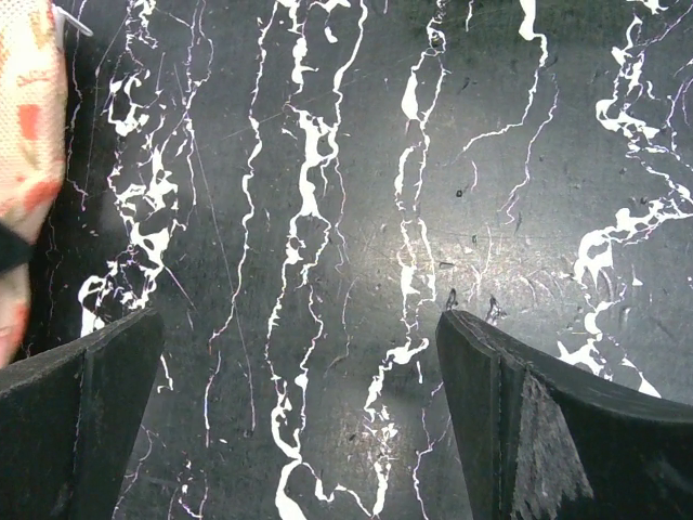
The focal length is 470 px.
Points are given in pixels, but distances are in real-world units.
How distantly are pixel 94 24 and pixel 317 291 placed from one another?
0.243m

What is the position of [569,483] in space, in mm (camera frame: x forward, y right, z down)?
(76, 35, 36)

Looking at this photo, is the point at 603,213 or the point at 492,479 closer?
the point at 492,479

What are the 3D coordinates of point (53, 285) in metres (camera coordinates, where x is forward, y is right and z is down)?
(0.293, -0.189, 0.016)

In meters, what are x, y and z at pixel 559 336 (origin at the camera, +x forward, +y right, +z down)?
(0.232, 0.103, 0.037)

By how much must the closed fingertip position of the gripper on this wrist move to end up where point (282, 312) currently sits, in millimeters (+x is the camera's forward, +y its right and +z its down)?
(112, -21, 11)

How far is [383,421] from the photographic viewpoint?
243 mm

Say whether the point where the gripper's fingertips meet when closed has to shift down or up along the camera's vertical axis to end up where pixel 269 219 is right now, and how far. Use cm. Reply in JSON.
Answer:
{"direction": "up", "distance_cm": 4.2}

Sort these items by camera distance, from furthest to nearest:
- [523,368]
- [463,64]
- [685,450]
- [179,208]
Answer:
[179,208] → [463,64] → [523,368] → [685,450]

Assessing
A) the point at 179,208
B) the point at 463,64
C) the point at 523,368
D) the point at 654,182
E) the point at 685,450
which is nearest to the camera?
the point at 685,450

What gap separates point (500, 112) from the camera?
0.251 metres

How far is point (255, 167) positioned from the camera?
0.901 ft

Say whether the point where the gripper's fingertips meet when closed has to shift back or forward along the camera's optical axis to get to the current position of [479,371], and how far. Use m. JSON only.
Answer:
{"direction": "back", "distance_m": 0.034}

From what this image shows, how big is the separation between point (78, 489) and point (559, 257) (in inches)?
8.69

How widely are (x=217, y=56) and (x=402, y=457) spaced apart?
257 mm

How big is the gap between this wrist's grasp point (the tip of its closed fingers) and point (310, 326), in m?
0.110

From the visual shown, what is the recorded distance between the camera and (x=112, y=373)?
0.108 metres

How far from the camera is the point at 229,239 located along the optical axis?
0.272m

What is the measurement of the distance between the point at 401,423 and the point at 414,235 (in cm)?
9.7

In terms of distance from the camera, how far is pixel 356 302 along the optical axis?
0.831 feet

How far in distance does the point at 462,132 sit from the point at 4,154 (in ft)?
0.865

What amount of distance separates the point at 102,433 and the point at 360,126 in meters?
0.208

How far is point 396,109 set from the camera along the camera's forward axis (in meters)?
0.262

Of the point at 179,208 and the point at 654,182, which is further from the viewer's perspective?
the point at 179,208

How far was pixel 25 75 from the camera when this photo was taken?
265 millimetres

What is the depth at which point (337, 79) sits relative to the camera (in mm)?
272
